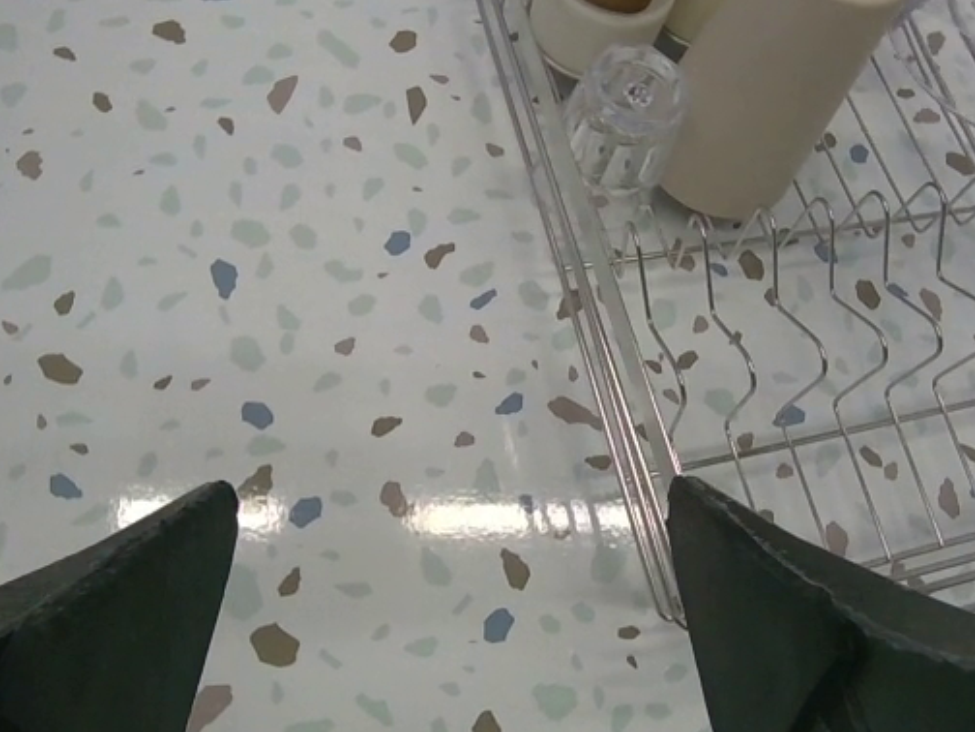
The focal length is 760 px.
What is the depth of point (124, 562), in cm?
10.1
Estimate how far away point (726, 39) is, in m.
0.326
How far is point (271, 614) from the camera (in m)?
0.323
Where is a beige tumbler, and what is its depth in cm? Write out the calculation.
Pixel: (774, 64)
Opposite edges: (714, 16), (843, 98)
Span in the image = sqrt((843 - 714)^2 + (98 - 16)^2) = 153 px
True span ≈ 6.7 cm
Depth = focal length * true span / span in the image = 760 * 6.7 / 153 = 33.3 cm
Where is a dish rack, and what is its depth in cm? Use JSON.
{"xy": [863, 359], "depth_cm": 41.5}
